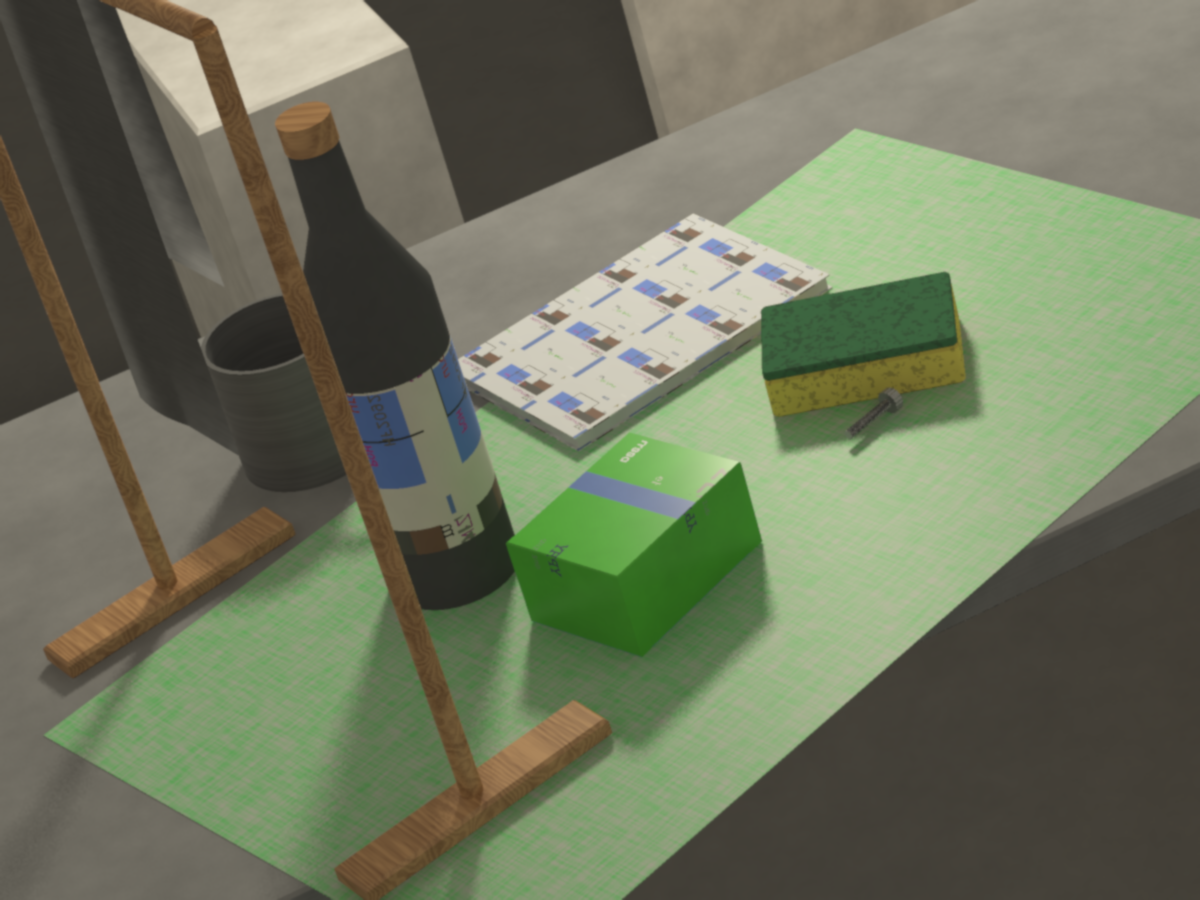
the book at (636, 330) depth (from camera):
2.02 m
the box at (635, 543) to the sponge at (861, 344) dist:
0.23 m
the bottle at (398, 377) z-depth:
1.76 m
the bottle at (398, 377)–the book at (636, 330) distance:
0.29 m
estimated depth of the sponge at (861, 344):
1.91 m
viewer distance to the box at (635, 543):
1.76 m
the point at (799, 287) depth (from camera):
2.02 m
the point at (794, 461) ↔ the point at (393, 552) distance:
0.36 m
